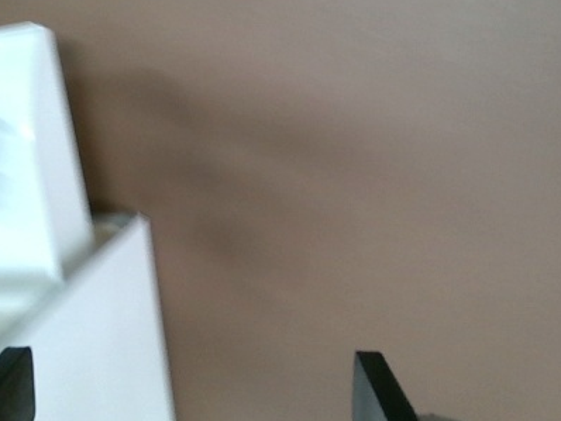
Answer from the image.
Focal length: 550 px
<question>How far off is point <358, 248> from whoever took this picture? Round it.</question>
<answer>47cm</answer>
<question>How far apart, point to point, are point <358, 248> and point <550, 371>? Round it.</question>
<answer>19cm</answer>
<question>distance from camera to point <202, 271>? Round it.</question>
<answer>49cm</answer>
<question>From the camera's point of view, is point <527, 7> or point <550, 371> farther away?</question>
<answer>Point <550, 371></answer>
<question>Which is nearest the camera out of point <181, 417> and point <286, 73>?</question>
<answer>Point <286, 73></answer>
